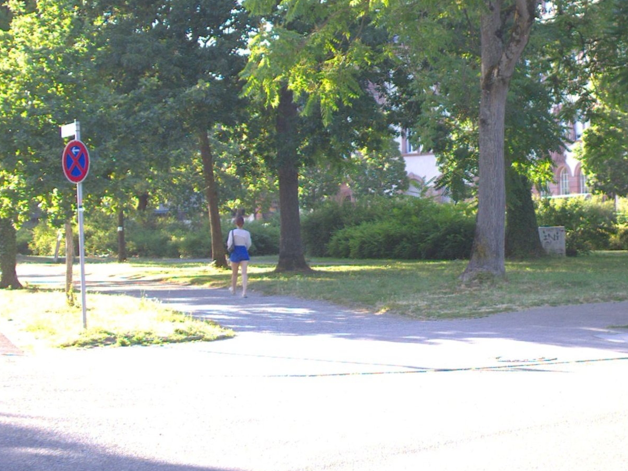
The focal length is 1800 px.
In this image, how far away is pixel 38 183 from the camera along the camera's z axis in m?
31.3

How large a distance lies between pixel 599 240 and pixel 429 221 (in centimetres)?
616

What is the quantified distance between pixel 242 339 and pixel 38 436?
444 inches

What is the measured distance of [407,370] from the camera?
62.5 feet

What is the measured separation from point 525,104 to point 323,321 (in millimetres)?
11556

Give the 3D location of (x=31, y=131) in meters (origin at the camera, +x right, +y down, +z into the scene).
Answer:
(-5.01, -1.83, 32.08)

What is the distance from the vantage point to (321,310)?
29000mm

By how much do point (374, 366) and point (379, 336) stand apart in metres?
3.77

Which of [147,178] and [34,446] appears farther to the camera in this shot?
[147,178]

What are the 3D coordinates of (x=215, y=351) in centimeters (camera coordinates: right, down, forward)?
(-123, 144, 2243)

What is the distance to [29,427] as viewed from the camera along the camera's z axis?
1346 centimetres

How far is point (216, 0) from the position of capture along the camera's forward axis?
137 feet

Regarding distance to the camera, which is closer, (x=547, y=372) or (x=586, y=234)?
(x=547, y=372)

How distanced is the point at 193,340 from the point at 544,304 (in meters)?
5.43

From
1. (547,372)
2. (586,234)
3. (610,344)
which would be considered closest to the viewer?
(547,372)

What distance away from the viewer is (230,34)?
4380 centimetres

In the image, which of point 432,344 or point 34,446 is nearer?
point 34,446

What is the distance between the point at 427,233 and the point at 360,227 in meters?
5.90

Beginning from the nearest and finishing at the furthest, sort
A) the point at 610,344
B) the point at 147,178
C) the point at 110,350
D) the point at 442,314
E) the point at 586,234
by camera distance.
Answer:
the point at 610,344
the point at 110,350
the point at 442,314
the point at 147,178
the point at 586,234

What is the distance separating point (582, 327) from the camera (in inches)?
904

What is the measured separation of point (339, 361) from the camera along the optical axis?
20.4 meters

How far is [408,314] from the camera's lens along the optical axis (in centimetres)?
2706

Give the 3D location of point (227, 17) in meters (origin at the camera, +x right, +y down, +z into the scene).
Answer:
(-2.02, -5.07, 42.28)
